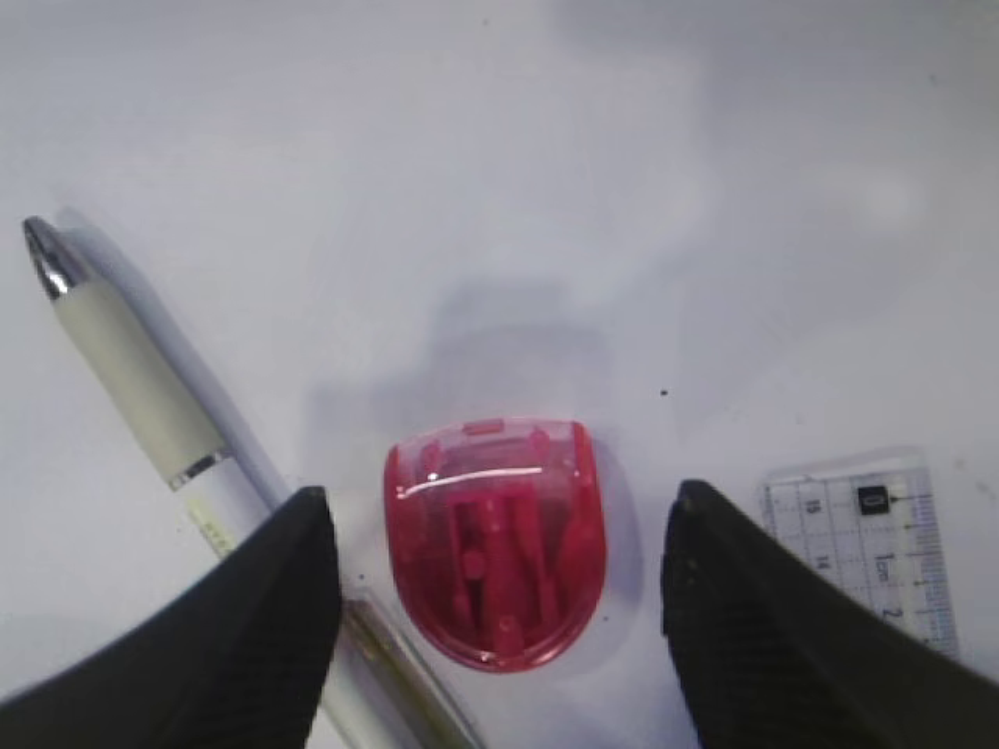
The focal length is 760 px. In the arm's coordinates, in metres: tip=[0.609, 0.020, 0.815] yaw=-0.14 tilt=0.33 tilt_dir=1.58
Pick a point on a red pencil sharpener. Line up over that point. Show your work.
Red pencil sharpener: at (498, 537)
Where the gripper would land: (496, 488)
Offset right in the image ≈ 0.000 m
Offset up in the image ≈ -0.009 m
Image right, in the arm's axes = (cos(yaw), sin(yaw)) = (cos(-0.14), sin(-0.14)) = (0.990, -0.140)
Image up, in the arm's axes = (-sin(yaw), cos(yaw)) = (0.140, 0.990)
Move = offset right * image right + offset up * image up = 0.000 * (0.990, -0.140) + (-0.009) * (0.140, 0.990) = (-0.001, -0.009) m
Goal = tip + move = (0.609, 0.020) + (-0.001, -0.009) = (0.608, 0.011) m
Length of the move = sqrt((-0.001)^2 + (-0.009)^2) = 0.009 m
Lined up before the move (within 0.02 m)? 0.009 < 0.02, so yes
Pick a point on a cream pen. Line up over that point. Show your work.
Cream pen: at (139, 375)
Where the gripper would land: (496, 488)
Offset right in the image ≈ -0.064 m
Offset up in the image ≈ 0.018 m
Image right, in the arm's axes = (cos(yaw), sin(yaw)) = (cos(-0.14), sin(-0.14)) = (0.990, -0.140)
Image up, in the arm's axes = (-sin(yaw), cos(yaw)) = (0.140, 0.990)
Move = offset right * image right + offset up * image up = -0.064 * (0.990, -0.140) + 0.018 * (0.140, 0.990) = (-0.061, 0.027) m
Goal = tip + move = (0.609, 0.020) + (-0.061, 0.027) = (0.548, 0.047) m
Length of the move = sqrt((-0.061)^2 + 0.027^2) = 0.067 m
Lined up before the move (within 0.02 m)? 0.067 >= 0.02, so no
